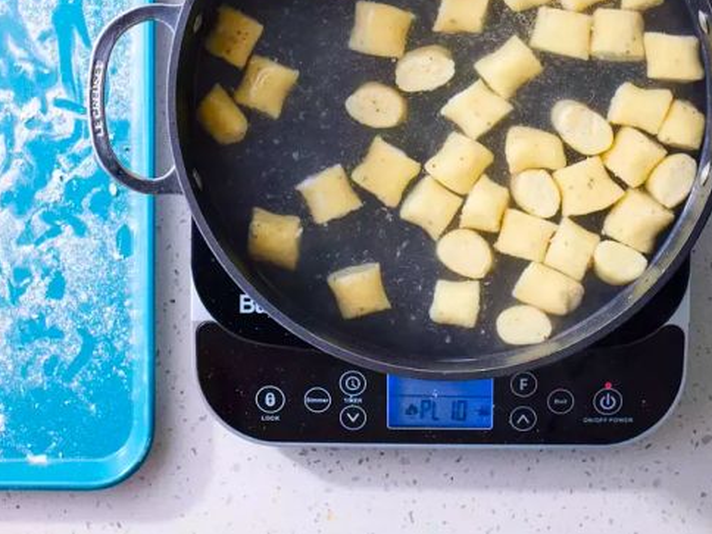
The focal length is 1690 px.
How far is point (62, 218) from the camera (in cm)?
105.3
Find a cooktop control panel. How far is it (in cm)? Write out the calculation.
Pixel: (431, 409)
Edges: (197, 369), (678, 392)
Span in the image = √((678 − 197)² + (392 − 369)²) = 482 px
Actual span ≈ 29.2 cm
Depth = focal length × actual span / span in the image = 1690 × 29.2 / 482 = 102.4 cm
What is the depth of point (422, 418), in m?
1.026
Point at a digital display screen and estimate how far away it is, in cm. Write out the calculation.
Pixel: (439, 403)
Edges: (386, 402), (492, 405)
Span in the image = √((492 − 386)² + (405 − 402)²) = 106 px
Actual span ≈ 6.4 cm
Depth = focal length × actual span / span in the image = 1690 × 6.4 / 106 = 102.0 cm
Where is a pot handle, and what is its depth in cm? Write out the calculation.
Pixel: (100, 97)
Edges: (122, 184), (124, 12)
Span in the image = √((124 − 122)² + (184 − 12)²) = 172 px
Actual span ≈ 9.5 cm
Depth = focal length × actual span / span in the image = 1690 × 9.5 / 172 = 93.3 cm
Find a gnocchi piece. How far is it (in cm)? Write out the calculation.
Pixel: (586, 187)
Edges: (558, 187), (620, 187)
Span in the image = 620 − 558 = 62 px
Actual span ≈ 3.6 cm
Depth = focal length × actual span / span in the image = 1690 × 3.6 / 62 = 98.1 cm
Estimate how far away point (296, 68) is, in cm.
99.0
